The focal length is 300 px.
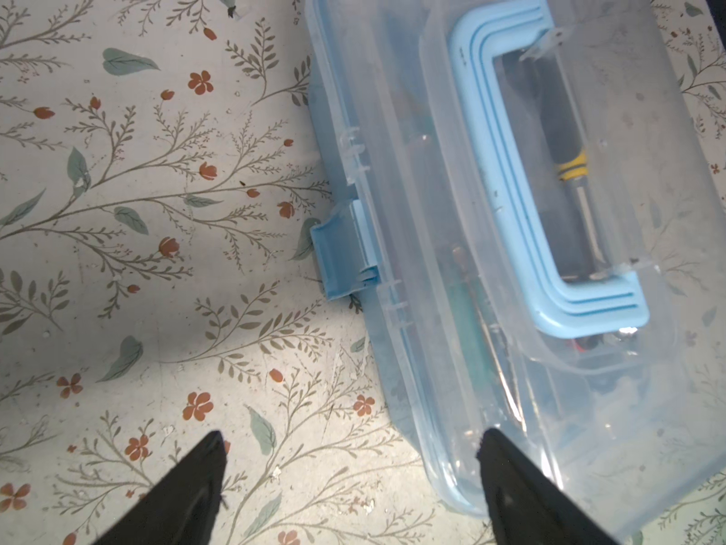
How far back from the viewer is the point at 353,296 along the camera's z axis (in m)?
0.219

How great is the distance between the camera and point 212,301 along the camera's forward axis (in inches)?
7.61

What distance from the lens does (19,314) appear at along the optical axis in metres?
0.165

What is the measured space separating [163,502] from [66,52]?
26.2cm

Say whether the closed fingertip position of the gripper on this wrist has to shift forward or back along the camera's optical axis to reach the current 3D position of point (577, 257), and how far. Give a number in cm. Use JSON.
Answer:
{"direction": "forward", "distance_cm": 3.3}

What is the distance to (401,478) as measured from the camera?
0.696 feet

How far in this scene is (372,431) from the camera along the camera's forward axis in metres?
0.211

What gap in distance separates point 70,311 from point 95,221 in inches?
2.03

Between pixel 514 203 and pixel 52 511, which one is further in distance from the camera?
pixel 52 511

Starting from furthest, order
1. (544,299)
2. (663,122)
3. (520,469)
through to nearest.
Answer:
(663,122), (544,299), (520,469)

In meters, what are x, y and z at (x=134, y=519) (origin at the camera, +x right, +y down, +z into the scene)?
(-0.047, 0.047, 0.061)

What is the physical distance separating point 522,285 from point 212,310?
175 mm

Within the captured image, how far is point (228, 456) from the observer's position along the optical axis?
0.184m

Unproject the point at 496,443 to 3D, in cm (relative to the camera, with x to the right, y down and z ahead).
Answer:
(3.7, 4.5, 8.7)

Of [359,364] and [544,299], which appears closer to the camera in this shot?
[544,299]

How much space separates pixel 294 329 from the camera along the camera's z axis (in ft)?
0.673

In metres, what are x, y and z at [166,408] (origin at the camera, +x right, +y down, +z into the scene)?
(-0.117, 0.076, 0.179)

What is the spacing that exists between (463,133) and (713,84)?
1.571 feet

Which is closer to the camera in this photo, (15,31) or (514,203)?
(514,203)

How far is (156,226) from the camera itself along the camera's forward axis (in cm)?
19.0

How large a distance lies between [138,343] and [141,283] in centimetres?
3.4

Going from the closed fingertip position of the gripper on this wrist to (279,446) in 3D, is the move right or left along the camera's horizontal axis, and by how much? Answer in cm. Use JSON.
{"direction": "left", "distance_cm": 4.9}

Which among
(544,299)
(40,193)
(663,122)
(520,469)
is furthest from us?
(663,122)

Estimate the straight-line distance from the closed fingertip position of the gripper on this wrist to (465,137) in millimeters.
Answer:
110

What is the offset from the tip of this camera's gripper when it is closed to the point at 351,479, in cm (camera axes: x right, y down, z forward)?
(-0.4, 7.7, 10.9)

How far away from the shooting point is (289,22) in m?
0.234

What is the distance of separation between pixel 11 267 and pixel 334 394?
0.660 ft
